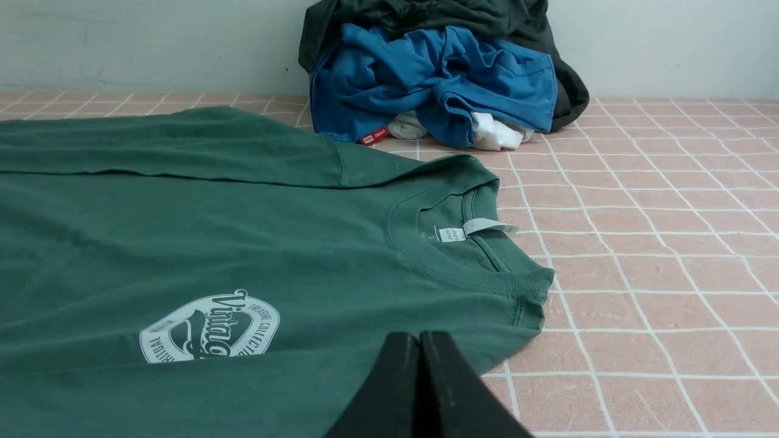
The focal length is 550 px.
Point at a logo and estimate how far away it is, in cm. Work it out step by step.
Position in the image: (226, 324)
Opposite edges: (142, 331), (279, 319)
Span in the image = √((279 − 142)² + (331 − 319)²) = 138 px
Actual span ≈ 8.5 cm
Distance = focal length × actual span ÷ span in the image = 550 × 8.5 ÷ 138 = 33.9 cm
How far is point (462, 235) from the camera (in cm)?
45.3
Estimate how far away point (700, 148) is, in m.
0.61
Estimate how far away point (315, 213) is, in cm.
48.3
